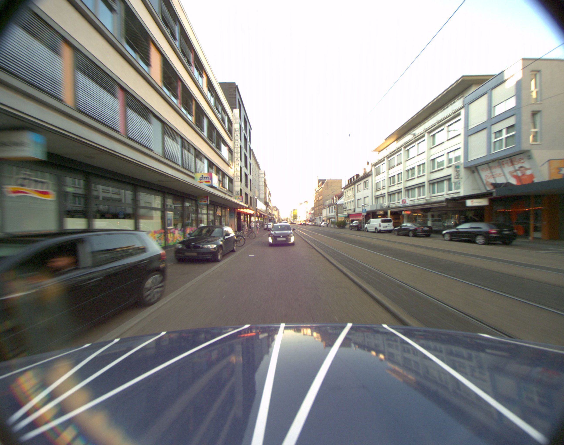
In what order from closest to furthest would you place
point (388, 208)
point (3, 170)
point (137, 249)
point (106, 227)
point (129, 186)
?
1. point (137, 249)
2. point (3, 170)
3. point (106, 227)
4. point (129, 186)
5. point (388, 208)

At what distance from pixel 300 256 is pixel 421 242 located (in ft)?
36.5

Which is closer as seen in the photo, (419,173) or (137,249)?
(137,249)

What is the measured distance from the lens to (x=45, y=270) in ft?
8.28

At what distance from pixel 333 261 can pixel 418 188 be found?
23.7 meters

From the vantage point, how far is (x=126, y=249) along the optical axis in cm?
340

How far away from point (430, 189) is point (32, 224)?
29490 millimetres

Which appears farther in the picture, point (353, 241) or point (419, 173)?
point (419, 173)

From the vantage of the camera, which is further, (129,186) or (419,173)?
(419,173)

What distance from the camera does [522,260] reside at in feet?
26.4

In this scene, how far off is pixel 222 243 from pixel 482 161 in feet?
70.9

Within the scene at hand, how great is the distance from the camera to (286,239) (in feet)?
40.3

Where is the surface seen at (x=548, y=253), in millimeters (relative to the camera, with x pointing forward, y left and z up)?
(9568, -12843, -1379)

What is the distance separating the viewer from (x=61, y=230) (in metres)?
5.80

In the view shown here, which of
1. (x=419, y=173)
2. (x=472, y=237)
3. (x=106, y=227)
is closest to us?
(x=106, y=227)

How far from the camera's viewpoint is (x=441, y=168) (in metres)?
21.3

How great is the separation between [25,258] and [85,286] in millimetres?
640

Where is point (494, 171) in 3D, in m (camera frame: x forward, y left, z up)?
(16.47, -17.60, 4.43)

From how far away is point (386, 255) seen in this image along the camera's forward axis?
8.85 meters

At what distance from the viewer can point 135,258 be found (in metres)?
3.65

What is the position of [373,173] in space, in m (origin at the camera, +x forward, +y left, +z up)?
(36.29, -16.54, 9.41)

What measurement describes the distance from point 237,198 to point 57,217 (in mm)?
20821

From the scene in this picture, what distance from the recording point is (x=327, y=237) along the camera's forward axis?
18.5 meters
